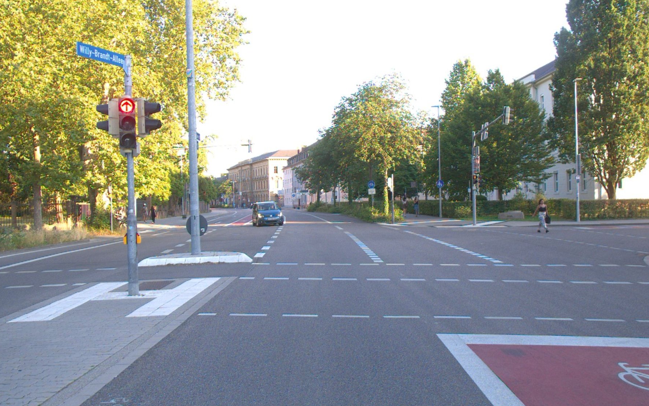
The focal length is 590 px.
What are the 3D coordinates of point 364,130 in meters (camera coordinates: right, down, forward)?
(3.05, -5.21, 44.52)

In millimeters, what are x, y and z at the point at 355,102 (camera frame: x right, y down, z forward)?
(2653, -8322, 51105)

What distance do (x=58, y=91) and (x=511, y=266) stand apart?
21.6m

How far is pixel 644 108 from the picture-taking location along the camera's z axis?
39.0 m

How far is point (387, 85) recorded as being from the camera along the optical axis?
4262cm

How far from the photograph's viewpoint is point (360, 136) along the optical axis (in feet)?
146

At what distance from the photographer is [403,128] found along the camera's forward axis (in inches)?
1644

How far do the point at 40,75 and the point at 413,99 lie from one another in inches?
1017

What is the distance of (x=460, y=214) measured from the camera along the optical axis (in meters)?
44.8

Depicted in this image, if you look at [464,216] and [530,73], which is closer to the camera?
[464,216]

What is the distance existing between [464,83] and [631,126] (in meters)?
18.7

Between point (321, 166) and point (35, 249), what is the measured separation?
4656 centimetres

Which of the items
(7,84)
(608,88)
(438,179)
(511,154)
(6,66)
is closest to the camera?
(6,66)

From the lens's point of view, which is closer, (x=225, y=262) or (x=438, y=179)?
(x=225, y=262)

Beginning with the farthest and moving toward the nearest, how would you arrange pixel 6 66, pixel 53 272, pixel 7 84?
pixel 7 84
pixel 6 66
pixel 53 272

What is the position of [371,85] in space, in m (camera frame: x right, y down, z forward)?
(4.08, -9.83, 51.60)

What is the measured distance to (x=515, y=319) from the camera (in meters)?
7.83

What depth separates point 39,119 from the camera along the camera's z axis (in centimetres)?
2653

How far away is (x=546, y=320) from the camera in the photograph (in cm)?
777

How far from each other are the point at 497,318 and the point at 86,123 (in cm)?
2387

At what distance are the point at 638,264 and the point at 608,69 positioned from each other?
2786 centimetres

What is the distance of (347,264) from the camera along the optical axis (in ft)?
48.7
